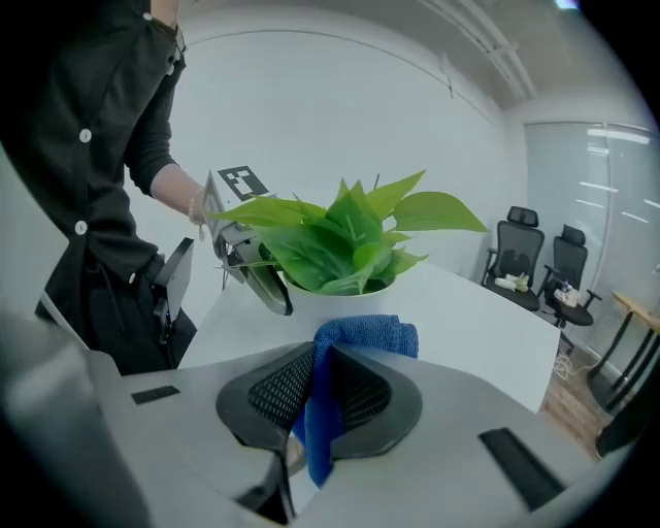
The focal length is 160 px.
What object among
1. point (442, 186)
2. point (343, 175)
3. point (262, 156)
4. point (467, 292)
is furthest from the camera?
point (442, 186)

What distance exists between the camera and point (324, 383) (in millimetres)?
95

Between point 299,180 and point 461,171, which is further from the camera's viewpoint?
point 461,171

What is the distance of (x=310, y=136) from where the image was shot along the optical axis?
2.165 ft

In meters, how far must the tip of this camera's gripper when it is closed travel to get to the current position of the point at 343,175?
0.851

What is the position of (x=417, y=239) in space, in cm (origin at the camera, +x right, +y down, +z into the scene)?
(64.3, -17.9, 103.5)

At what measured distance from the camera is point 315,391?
94 mm

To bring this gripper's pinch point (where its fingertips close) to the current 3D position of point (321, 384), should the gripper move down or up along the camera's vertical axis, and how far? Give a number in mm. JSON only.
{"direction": "down", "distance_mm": 32}

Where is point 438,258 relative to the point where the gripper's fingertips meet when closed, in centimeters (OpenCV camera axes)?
(94.8, -10.6, 106.4)

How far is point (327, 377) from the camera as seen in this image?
0.096 m

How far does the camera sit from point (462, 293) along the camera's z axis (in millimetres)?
323

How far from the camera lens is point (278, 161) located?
2.183 feet

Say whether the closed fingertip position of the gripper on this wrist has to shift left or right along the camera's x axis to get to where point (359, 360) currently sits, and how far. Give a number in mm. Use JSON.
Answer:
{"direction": "right", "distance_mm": 25}

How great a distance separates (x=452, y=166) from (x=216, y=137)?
156.8 centimetres

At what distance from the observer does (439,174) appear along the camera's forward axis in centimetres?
91.0

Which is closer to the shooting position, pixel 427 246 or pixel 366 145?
pixel 366 145

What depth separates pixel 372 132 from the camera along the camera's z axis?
71.8 centimetres

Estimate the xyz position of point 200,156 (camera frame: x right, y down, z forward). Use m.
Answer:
(-0.621, -0.528, 0.541)

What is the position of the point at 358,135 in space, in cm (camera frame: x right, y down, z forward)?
(16.5, -70.9, 70.8)

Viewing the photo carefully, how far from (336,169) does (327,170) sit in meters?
0.051

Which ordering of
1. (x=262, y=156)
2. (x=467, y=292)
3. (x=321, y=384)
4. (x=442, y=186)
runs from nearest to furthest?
(x=321, y=384) → (x=467, y=292) → (x=262, y=156) → (x=442, y=186)

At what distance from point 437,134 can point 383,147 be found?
544 millimetres

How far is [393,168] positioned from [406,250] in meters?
0.549

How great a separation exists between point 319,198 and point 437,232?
961mm

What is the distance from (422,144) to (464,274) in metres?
1.387

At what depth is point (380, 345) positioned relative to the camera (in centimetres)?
10.3

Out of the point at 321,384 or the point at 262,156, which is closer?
the point at 321,384
